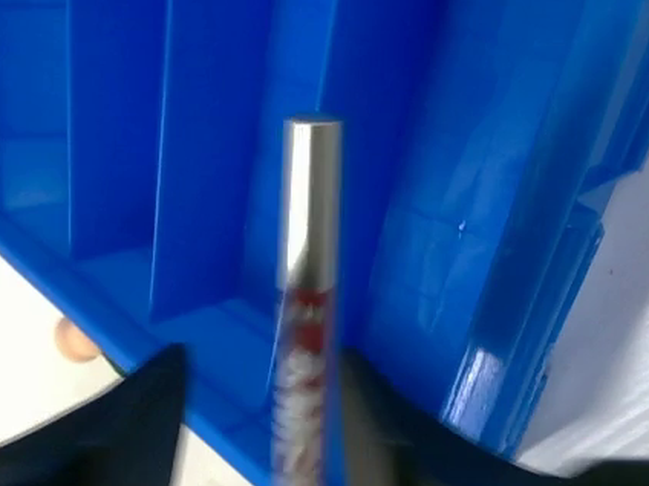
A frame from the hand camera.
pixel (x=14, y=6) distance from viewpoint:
34.3 centimeters
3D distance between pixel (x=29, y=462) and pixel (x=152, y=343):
21.5 centimeters
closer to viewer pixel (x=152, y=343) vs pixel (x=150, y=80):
Pixel (x=152, y=343)
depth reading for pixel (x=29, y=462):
7.3 centimeters
